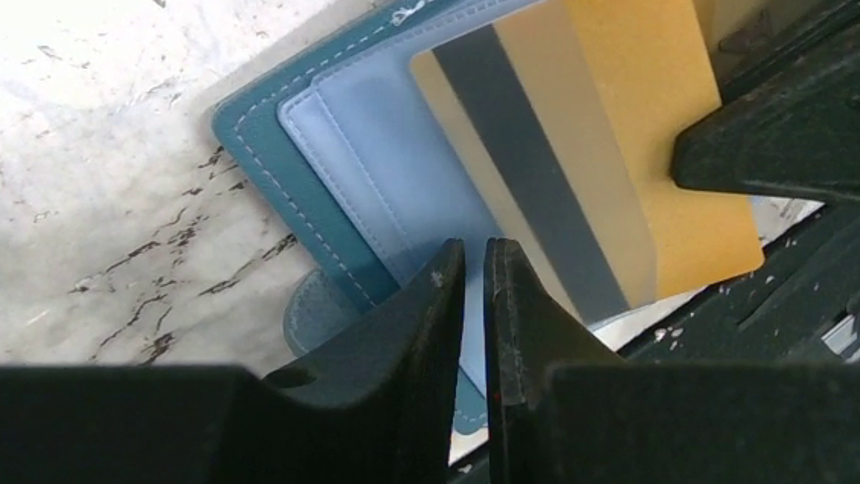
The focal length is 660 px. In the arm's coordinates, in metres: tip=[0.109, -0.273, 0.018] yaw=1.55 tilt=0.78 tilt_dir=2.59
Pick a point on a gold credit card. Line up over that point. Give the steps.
Gold credit card: at (566, 92)
Spot straight below the gripper: (457, 239)
Offset right in the picture ≈ 0.018 m
Offset up in the picture ≈ 0.035 m
Picture right, in the arm's axes = (cos(yaw), sin(yaw)) = (cos(1.55), sin(1.55)) = (0.021, 1.000)
Picture up, in the arm's axes = (-sin(yaw), cos(yaw)) = (-1.000, 0.021)
Move = offset right × picture right + offset up × picture up = 0.018 × (0.021, 1.000) + 0.035 × (-1.000, 0.021) = (-0.035, 0.019) m
New position = tip + move = (0.109, -0.273) + (-0.035, 0.019) = (0.074, -0.254) m
Length of the move = √((-0.035)² + 0.019²) = 0.040 m
Lined up already (within 0.02 m)? 0.040 ≥ 0.02, so no
